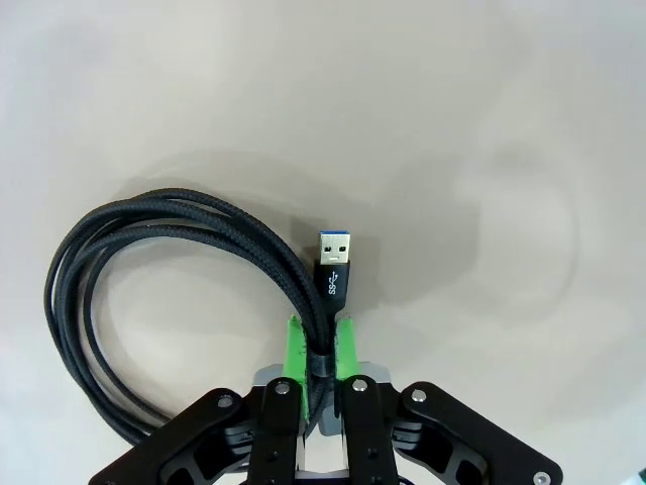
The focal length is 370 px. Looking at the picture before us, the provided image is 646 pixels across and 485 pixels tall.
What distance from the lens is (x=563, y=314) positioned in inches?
6.70

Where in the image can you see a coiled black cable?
(121, 272)

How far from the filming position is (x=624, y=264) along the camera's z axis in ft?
0.535

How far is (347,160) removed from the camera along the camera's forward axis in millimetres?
145

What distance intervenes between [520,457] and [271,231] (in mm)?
115

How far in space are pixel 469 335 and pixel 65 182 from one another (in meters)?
0.213

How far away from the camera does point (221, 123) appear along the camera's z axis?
14.0 cm

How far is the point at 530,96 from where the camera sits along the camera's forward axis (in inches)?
5.42

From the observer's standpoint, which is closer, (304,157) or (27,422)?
(304,157)

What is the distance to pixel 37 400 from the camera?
0.182 metres

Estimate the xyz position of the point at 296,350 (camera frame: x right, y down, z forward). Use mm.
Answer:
(-10, 37, 131)

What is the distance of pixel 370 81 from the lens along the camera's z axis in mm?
136

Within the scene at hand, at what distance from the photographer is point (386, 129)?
0.142 m

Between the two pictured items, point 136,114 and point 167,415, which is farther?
point 167,415

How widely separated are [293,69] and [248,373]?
142 millimetres

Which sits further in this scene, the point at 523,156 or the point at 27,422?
the point at 27,422

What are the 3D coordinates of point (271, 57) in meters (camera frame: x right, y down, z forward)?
(-0.021, -0.077, 0.132)

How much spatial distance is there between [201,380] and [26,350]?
12.3 centimetres
